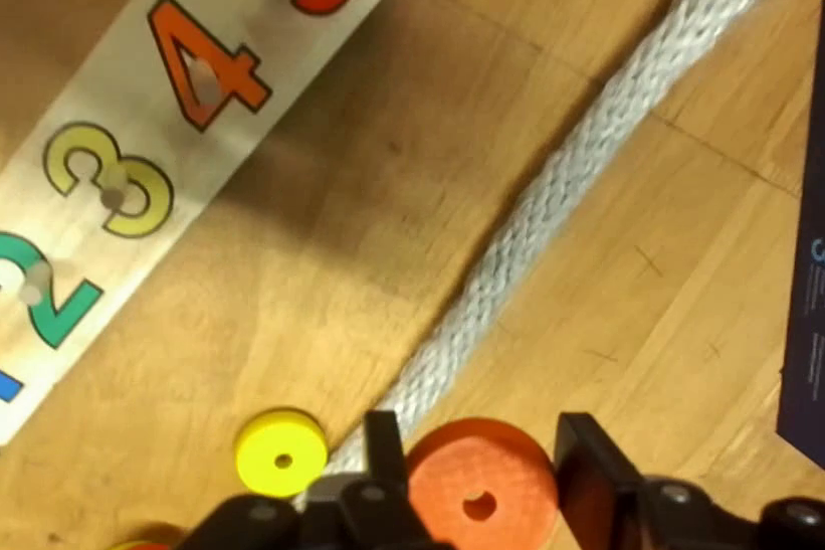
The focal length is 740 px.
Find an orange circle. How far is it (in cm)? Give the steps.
Pixel: (475, 465)
Opposite edges: (429, 433), (541, 545)
Size in pixels = √((541 - 429)² + (545 - 433)²) = 158 px
Physical size ≈ 3.6 cm
Distance from the camera = focal length × physical size / size in pixels = 740 × 3.6 / 158 = 16.9 cm
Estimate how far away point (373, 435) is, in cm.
15.2
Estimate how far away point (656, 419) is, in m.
0.334
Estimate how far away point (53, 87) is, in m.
0.228
